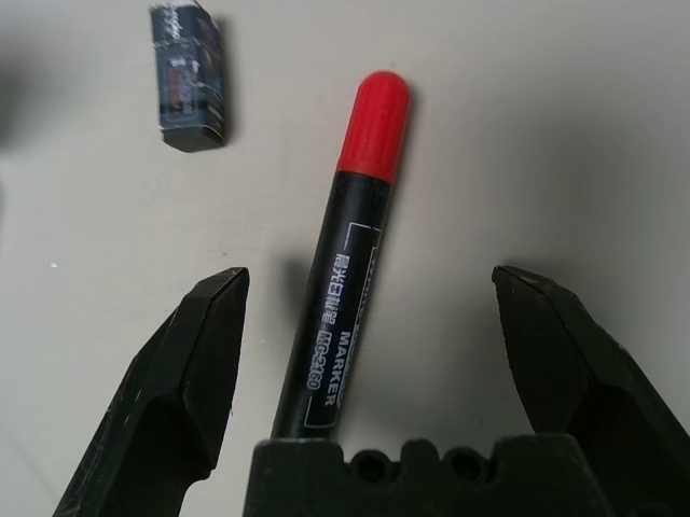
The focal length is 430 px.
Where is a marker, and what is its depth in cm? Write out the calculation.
Pixel: (327, 338)
Edges: (316, 251), (375, 265)
Apparent size = sqrt((375 - 316)^2 + (265 - 251)^2) = 61 px
Actual size: about 1.8 cm
Depth = focal length * actual size / apparent size = 430 * 1.8 / 61 = 12.7 cm
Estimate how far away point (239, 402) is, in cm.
13.8
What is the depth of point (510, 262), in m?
0.125
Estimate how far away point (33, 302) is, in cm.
14.8
